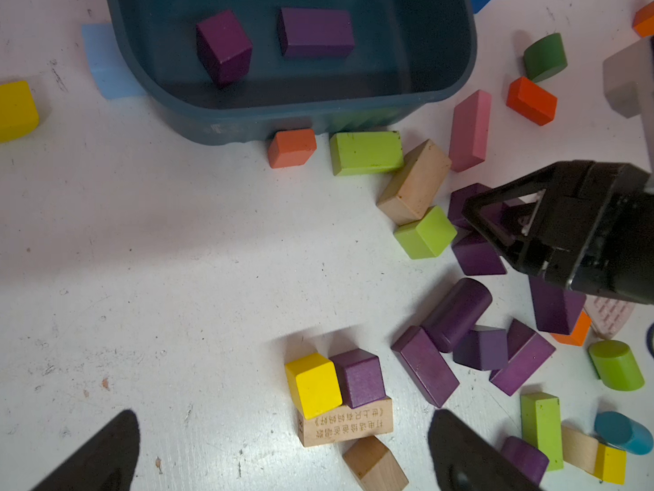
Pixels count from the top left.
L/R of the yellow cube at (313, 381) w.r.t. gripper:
right
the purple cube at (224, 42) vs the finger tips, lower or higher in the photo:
higher
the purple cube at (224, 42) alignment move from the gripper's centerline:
4.0 cm to the left, 11.9 cm up
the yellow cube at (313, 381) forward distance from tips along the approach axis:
8.5 cm
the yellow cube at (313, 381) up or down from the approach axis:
down
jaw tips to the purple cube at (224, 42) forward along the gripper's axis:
18.2 cm
